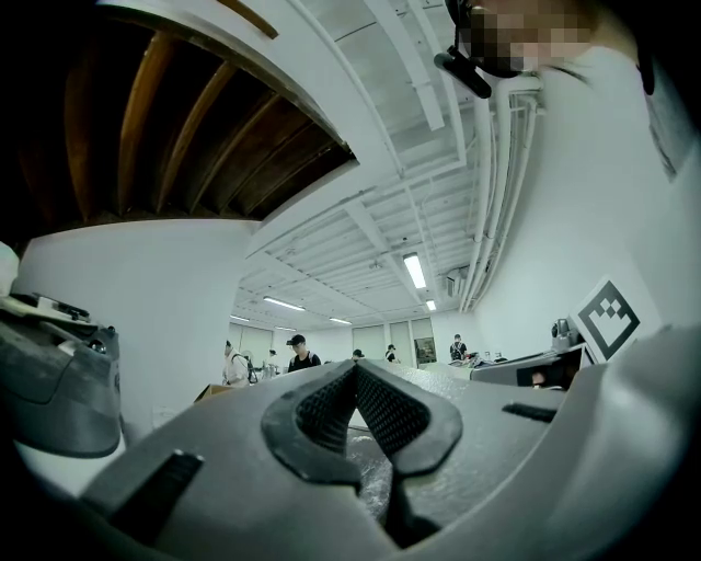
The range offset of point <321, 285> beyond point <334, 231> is 1.34 m.
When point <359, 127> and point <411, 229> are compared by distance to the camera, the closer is point <359, 127>.
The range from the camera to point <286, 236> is 1.77 m.
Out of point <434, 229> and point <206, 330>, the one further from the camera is point <434, 229>.
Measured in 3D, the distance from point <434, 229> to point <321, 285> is 2.39 m.
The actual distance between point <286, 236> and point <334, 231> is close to 0.64 m.
